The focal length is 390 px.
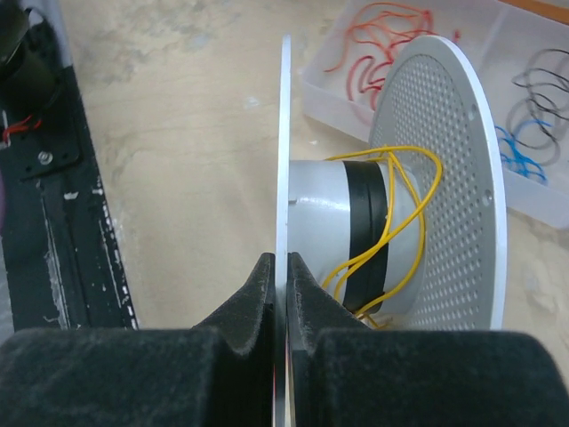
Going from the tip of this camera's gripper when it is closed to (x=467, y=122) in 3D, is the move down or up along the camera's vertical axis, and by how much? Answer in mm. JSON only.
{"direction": "up", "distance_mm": 51}

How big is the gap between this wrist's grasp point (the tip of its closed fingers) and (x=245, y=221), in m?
0.24

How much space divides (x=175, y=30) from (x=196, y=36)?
0.03m

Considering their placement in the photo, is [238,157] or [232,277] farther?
[238,157]

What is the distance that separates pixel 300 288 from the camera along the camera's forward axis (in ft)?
0.34

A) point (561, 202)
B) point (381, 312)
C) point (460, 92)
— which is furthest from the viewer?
point (561, 202)

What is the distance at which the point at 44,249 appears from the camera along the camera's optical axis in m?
0.38

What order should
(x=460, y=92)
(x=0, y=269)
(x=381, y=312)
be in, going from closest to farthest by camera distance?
1. (x=460, y=92)
2. (x=381, y=312)
3. (x=0, y=269)

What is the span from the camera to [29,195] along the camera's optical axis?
1.317 feet

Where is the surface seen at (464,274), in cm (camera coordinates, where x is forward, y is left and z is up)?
(13.8, -6.5, -2.2)

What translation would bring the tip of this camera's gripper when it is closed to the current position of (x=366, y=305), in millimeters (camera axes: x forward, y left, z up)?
(31, -40, -25)

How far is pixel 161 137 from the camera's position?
1.384 ft

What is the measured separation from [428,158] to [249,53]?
33.9cm

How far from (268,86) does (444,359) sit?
0.43 meters

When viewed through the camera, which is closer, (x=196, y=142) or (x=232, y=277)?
(x=232, y=277)

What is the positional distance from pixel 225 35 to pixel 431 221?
1.267 feet

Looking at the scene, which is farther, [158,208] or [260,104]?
[260,104]

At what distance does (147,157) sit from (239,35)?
0.598 ft

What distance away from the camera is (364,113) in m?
0.36

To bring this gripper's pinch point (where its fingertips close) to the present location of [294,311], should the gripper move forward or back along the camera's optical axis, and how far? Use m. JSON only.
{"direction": "back", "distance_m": 0.062}

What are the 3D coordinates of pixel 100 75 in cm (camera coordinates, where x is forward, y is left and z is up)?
(45.2, 21.6, 16.2)

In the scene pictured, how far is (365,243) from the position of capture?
0.17 meters

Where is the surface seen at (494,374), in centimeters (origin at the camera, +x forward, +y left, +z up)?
(3.2, -1.8, -1.3)

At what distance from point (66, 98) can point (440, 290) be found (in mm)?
448

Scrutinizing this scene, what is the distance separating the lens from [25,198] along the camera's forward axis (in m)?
0.40

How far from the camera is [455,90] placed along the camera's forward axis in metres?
0.15

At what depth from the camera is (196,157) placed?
1.352 feet
